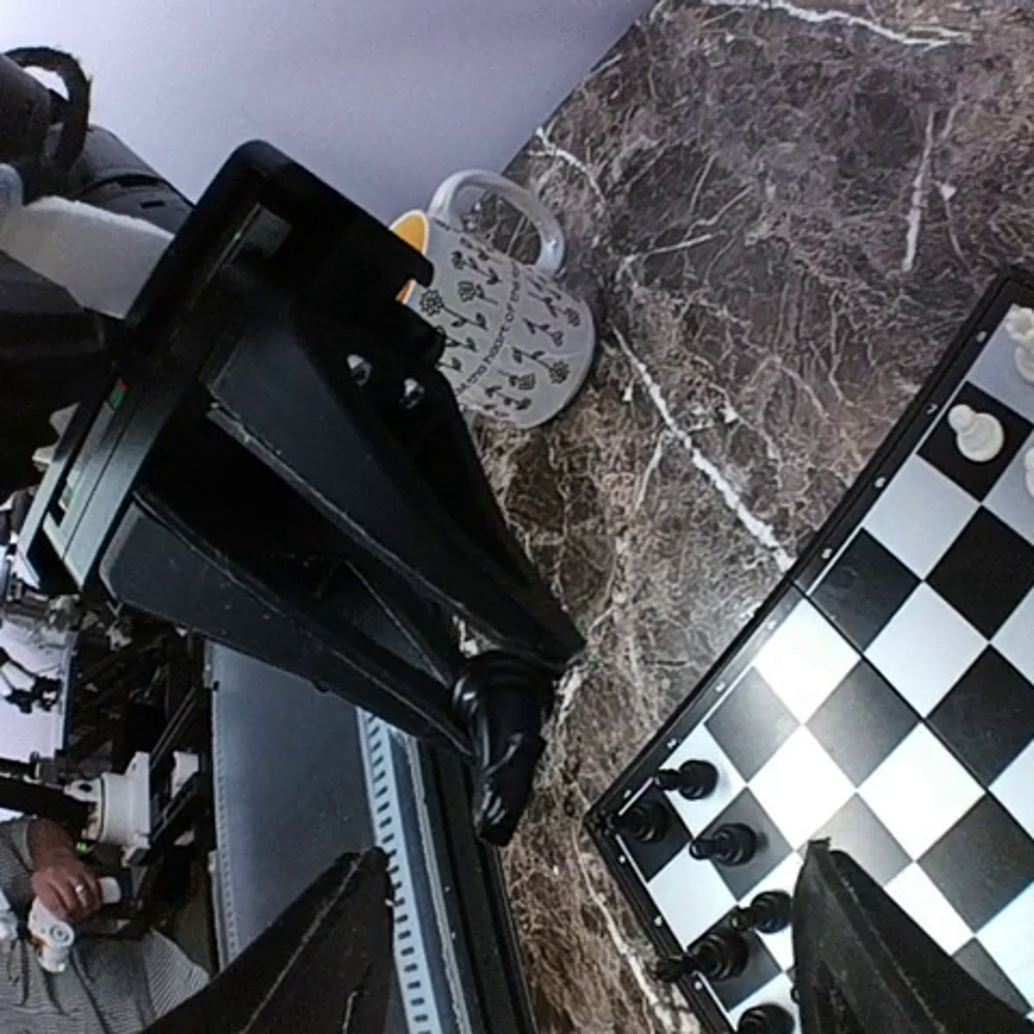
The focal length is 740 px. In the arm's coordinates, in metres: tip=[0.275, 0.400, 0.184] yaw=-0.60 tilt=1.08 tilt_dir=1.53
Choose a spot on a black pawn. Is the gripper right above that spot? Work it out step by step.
Black pawn: pixel (731, 845)
Spot straight below the gripper: (948, 825)
Gap right in the picture ≈ -0.079 m
Gap up in the picture ≈ -0.002 m
Picture right, in the arm's axes = (cos(yaw), sin(yaw)) = (cos(-0.60), sin(-0.60)) = (0.825, -0.565)
Picture up, in the arm's axes = (-sin(yaw), cos(yaw)) = (0.565, 0.825)
Move = gap right × picture right + gap up × picture up = -0.079 × (0.825, -0.565) + (-0.002) × (0.565, 0.825) = (-0.066, 0.043) m
New position = tip + move = (0.275, 0.400) + (-0.066, 0.043) = (0.209, 0.443) m
Length of the move = √((-0.066)² + 0.043²) = 0.079 m
Lined up (within 0.02 m)? 0.079 ≥ 0.02, so no
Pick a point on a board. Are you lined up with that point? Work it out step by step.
Board: pixel (994, 722)
Spot straight below the gripper: (948, 825)
Gap right in the picture ≈ 0.017 m
Gap up in the picture ≈ 0.030 m
Picture right, in the arm's axes = (cos(yaw), sin(yaw)) = (cos(-0.60), sin(-0.60)) = (0.825, -0.565)
Picture up, in the arm's axes = (-sin(yaw), cos(yaw)) = (0.565, 0.825)
Move = gap right × picture right + gap up × picture up = 0.017 × (0.825, -0.565) + 0.030 × (0.565, 0.825) = (0.031, 0.015) m
New position = tip + move = (0.275, 0.400) + (0.031, 0.015) = (0.306, 0.415) m
Length of the move = √(0.031² + 0.015²) = 0.034 m
Lined up (within 0.02 m)? 0.034 ≥ 0.02, so no
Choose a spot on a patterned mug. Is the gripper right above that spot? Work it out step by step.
Patterned mug: pixel (520, 339)
Spot straight below the gripper: (948, 825)
Gap right in the picture ≈ -0.169 m
Gap up in the picture ≈ 0.242 m
Picture right, in the arm's axes = (cos(yaw), sin(yaw)) = (cos(-0.60), sin(-0.60)) = (0.825, -0.565)
Picture up, in the arm's axes = (-sin(yaw), cos(yaw)) = (0.565, 0.825)
Move = gap right × picture right + gap up × picture up = -0.169 × (0.825, -0.565) + 0.242 × (0.565, 0.825) = (-0.003, 0.295) m
New position = tip + move = (0.275, 0.400) + (-0.003, 0.295) = (0.272, 0.695) m
Length of the move = √((-0.003)² + 0.295²) = 0.295 m
Lined up (within 0.02 m)? 0.295 ≥ 0.02, so no
